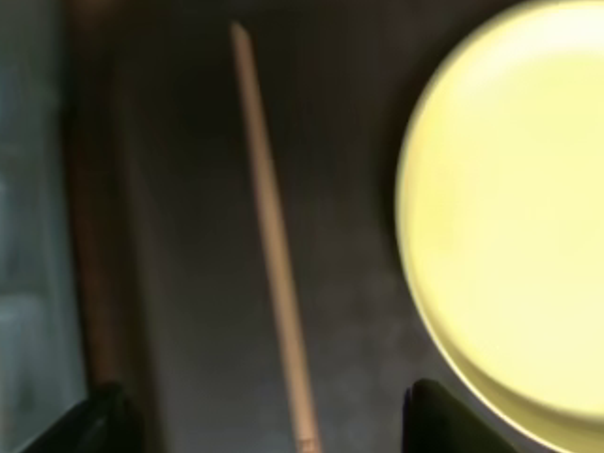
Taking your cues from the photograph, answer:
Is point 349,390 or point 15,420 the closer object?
point 15,420

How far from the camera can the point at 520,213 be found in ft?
0.843

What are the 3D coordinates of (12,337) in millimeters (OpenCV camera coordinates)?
(-83, 32, 171)

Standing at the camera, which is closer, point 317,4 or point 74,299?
point 74,299

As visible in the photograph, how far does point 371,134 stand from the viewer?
0.837 ft

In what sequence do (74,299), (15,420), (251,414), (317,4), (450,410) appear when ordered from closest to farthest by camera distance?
(450,410)
(15,420)
(74,299)
(251,414)
(317,4)

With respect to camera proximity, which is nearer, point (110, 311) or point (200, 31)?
point (110, 311)

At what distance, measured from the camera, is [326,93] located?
255 millimetres

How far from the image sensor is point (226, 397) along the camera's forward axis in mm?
235

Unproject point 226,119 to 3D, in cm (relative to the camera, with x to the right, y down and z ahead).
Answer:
(-3.1, -4.4, 24.8)

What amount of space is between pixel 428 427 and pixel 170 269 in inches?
6.65

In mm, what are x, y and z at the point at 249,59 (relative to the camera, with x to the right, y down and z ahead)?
(-22, -70, 252)

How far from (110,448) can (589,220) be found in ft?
0.767

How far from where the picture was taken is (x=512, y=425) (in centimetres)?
24.7

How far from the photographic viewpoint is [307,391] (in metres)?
0.239

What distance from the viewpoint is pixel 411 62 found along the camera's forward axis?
261mm

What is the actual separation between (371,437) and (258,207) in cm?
9.9

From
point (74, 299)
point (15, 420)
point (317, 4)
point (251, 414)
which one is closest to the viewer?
point (15, 420)

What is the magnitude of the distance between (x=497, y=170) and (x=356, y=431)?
0.393ft

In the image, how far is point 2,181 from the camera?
0.176m

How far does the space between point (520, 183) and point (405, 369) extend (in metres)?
0.090

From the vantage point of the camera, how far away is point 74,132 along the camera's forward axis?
233 millimetres

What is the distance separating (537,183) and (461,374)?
3.48 inches
